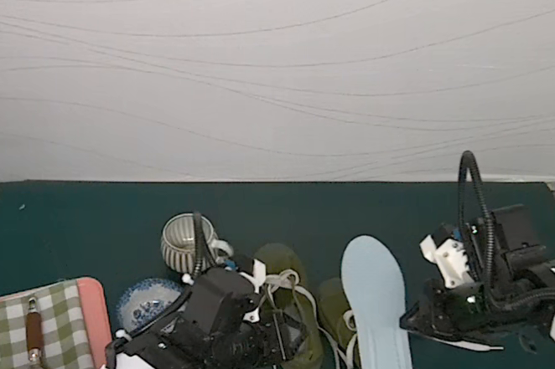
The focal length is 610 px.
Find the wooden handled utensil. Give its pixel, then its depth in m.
(33, 318), 1.020 m
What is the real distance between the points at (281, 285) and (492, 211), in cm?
41.5
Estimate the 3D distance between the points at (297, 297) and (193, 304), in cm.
35.2
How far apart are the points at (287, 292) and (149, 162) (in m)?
0.436
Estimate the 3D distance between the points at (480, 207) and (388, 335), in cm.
24.0
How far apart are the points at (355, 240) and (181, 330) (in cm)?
32.9
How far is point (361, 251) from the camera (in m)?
0.884
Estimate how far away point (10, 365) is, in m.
0.978
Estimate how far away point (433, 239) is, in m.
0.805
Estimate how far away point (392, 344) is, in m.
0.826
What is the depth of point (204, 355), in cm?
65.7
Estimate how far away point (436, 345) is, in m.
1.018
